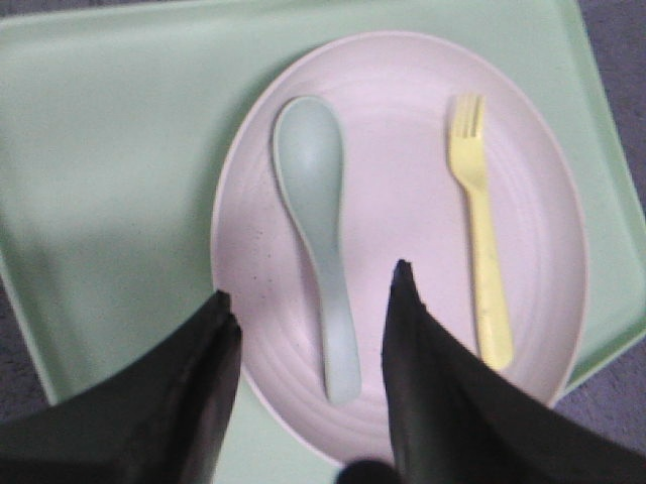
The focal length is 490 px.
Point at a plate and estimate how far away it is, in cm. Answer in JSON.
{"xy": [391, 85], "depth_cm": 28.4}
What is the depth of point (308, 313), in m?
0.24
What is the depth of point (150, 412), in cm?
7.0
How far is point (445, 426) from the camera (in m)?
0.08
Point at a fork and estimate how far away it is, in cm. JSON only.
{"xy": [467, 161], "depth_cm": 29.4}
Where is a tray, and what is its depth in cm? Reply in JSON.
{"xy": [126, 101], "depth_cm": 22.1}
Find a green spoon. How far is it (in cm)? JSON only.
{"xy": [308, 141], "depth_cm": 25.1}
